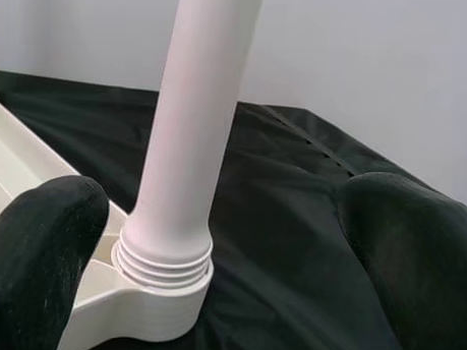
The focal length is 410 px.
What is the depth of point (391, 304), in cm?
8.0
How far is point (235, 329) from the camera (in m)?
0.23
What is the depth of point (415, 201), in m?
0.08
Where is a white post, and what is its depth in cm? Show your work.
Location: (165, 244)
Edges: (162, 87), (235, 105)
Size in the image = sqrt((235 - 162)^2 + (105 - 87)^2) = 75 px
Actual size: about 3.5 cm
Distance from the camera = focal length * actual size / size in the image = 410 * 3.5 / 75 = 19.1 cm
